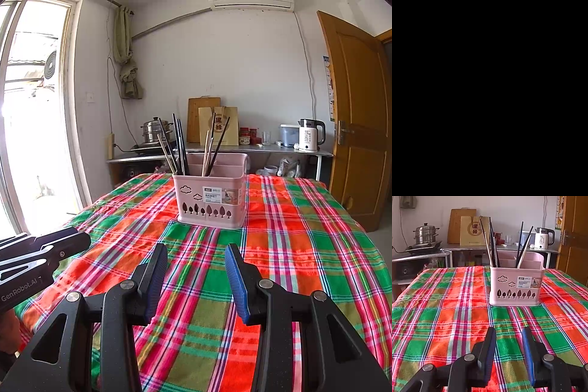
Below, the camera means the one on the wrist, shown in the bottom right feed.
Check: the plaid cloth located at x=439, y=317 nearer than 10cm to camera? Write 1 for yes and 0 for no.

0

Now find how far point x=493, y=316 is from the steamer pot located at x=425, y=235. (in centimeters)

130.8

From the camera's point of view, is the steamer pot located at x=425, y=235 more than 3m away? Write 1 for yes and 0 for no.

0

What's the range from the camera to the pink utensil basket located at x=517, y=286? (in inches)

14.3

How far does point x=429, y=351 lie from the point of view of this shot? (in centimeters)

23.4

